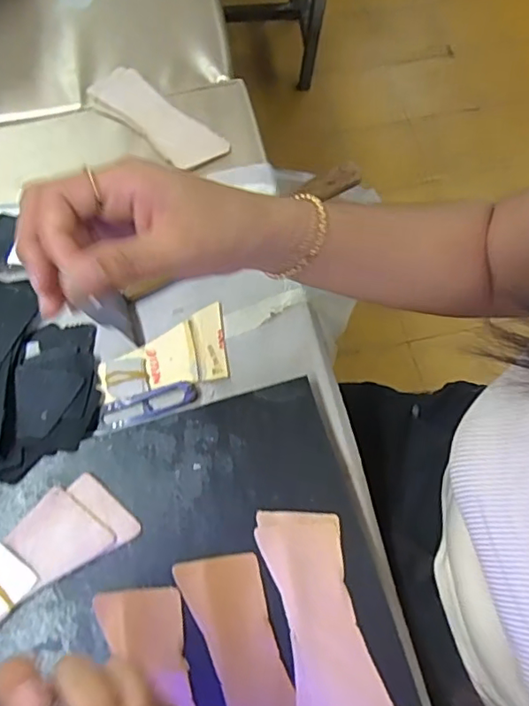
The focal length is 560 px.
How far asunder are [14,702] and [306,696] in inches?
7.97

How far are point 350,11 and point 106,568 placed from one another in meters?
1.495

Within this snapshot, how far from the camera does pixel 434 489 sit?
0.437m

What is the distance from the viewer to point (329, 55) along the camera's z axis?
55.45 inches

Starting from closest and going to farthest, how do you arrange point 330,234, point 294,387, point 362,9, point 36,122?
1. point 330,234
2. point 294,387
3. point 36,122
4. point 362,9

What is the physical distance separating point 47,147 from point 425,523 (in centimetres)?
46.1

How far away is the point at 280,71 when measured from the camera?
4.649 feet

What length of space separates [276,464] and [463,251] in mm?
194

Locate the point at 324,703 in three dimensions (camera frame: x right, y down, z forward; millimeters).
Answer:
(36, 215, 354)

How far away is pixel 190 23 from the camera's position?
573mm

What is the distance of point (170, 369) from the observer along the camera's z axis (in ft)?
1.437

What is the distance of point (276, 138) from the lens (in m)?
1.486

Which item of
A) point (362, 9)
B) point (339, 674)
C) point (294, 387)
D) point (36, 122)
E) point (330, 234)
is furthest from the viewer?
point (362, 9)

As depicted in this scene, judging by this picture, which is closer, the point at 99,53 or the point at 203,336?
the point at 203,336

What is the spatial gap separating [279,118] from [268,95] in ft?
0.205

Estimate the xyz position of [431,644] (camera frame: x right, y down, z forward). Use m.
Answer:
(0.116, 0.203, 0.405)

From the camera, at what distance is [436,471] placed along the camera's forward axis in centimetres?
44.1

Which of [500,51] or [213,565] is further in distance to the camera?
[500,51]

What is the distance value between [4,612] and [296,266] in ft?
0.932

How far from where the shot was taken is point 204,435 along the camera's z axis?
1.327ft

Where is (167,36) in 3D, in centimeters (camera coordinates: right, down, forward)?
(-10.2, -33.2, 56.4)

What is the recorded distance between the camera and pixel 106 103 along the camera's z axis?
1.689 ft

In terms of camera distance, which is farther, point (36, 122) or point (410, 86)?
point (410, 86)
